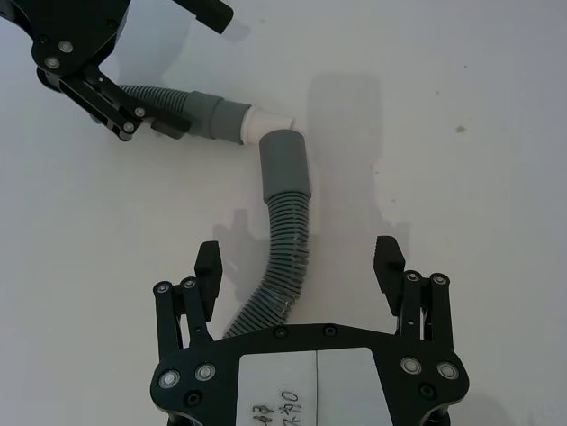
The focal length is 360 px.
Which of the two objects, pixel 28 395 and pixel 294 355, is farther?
pixel 28 395

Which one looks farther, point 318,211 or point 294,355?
point 318,211

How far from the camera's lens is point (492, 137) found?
0.613 ft

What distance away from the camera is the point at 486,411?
15.5cm

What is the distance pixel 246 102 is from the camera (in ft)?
0.694

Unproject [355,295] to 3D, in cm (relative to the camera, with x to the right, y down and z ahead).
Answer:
(3.6, 4.2, 17.7)

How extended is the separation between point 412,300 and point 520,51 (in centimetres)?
16.2

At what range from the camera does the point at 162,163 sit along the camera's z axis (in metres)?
0.209

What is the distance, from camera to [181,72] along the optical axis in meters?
0.223

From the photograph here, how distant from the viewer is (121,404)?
0.178m

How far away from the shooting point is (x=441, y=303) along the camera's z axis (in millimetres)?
139

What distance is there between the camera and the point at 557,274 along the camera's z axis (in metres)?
0.167

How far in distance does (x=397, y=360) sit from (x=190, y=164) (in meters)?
0.154

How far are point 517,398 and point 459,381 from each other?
87 mm

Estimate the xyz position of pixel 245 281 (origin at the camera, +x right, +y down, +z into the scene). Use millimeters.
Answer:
(-20, 36, 188)

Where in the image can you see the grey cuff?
(285,164)

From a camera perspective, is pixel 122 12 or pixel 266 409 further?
pixel 122 12

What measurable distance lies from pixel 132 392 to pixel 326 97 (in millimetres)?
191
